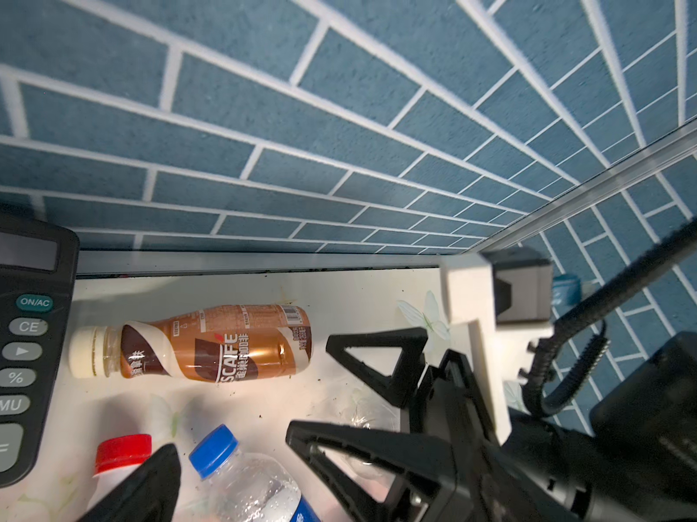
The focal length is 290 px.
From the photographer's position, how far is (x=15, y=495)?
142 millimetres

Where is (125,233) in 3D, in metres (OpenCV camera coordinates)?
(-0.195, -0.022, 0.240)

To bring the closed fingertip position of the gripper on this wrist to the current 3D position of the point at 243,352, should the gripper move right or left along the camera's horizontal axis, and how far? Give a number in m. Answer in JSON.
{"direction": "left", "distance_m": 0.068}

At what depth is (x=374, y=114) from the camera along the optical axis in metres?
0.230

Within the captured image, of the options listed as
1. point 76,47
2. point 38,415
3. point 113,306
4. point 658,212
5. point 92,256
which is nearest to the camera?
point 76,47

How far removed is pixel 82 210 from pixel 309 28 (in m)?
0.198

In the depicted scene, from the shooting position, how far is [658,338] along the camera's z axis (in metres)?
0.503

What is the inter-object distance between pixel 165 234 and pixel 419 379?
0.257 metres

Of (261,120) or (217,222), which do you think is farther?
(217,222)

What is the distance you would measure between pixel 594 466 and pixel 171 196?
1.035 ft

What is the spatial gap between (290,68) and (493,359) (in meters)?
0.186

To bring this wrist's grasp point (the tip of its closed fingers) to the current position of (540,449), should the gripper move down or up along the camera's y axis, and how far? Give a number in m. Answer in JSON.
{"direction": "down", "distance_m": 0.040}

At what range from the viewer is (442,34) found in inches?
7.68

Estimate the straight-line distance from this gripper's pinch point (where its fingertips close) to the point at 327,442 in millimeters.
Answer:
60

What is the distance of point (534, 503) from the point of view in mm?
67

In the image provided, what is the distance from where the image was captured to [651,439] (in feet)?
0.460

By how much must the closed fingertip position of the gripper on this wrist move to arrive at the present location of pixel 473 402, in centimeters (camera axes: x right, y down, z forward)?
(8.0, 1.8, 8.1)

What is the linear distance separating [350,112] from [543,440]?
0.749 feet

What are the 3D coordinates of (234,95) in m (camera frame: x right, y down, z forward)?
(-0.069, -0.091, 0.176)

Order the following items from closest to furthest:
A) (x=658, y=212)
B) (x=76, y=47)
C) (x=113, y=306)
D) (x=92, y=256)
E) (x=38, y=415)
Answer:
1. (x=76, y=47)
2. (x=38, y=415)
3. (x=113, y=306)
4. (x=92, y=256)
5. (x=658, y=212)

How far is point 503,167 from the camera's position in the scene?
0.386 m

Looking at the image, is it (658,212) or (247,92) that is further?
(658,212)

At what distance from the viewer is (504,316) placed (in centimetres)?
15.1

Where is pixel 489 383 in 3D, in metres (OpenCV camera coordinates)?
(0.072, 0.059, 0.153)

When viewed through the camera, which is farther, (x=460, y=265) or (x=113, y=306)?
(x=113, y=306)

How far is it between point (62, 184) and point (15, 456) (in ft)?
0.509

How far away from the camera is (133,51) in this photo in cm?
13.8
